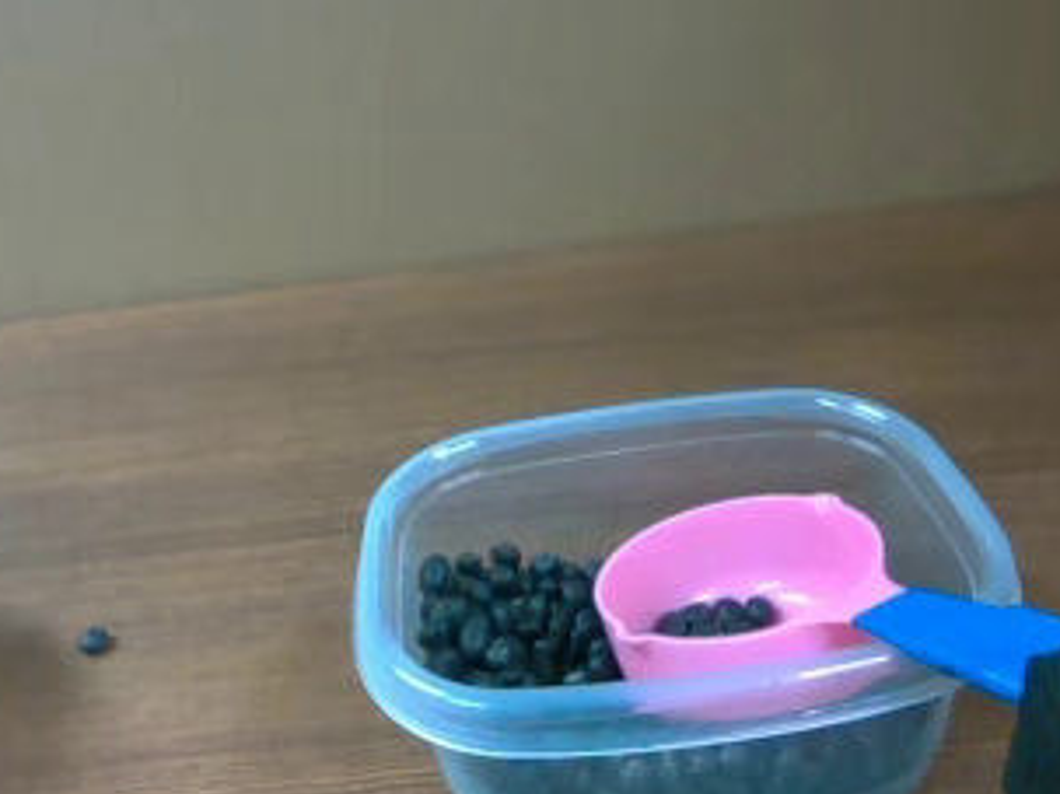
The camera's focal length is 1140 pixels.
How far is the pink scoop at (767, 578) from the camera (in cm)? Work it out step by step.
Real span ≈ 7.7 cm
Opposite edges: (600, 608), (882, 558)
Span in the image = √((882 - 600)² + (608 - 558)²) = 286 px
Depth = focal length × real span / span in the image = 1140 × 7.7 / 286 = 30.7 cm
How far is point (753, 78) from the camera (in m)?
0.605
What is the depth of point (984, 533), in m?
0.274
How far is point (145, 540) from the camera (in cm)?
43.4
